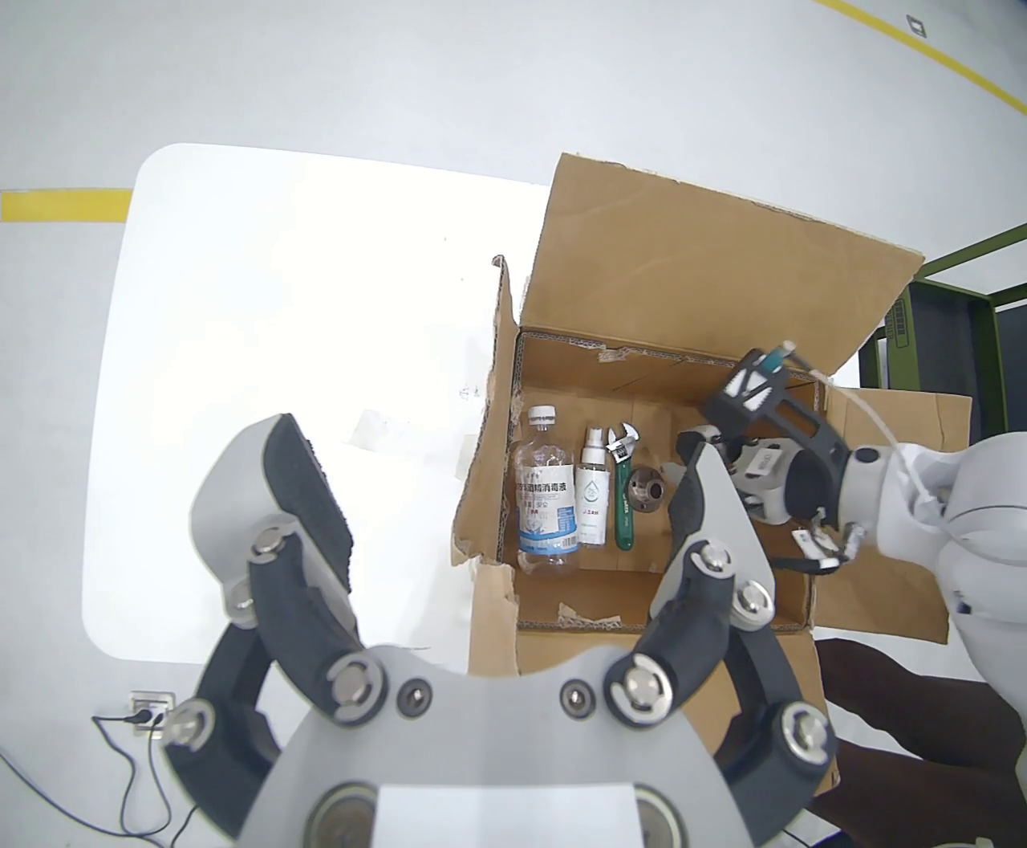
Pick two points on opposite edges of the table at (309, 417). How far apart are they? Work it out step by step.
True size ≈ 41.2 cm
Opposite edges: (97, 391), (465, 437)
Apparent size = √((465 - 97)² + (437 - 391)²) = 371 px
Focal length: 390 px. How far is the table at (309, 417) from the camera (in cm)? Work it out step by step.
Depth = focal length · true size / apparent size = 390 · 41.2 / 371 = 43.3 cm
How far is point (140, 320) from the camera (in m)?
0.40
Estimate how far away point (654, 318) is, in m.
0.30
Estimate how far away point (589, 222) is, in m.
0.25
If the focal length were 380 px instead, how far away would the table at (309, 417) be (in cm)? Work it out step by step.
Depth = focal length · true size / apparent size = 380 · 41.2 / 371 = 42.2 cm
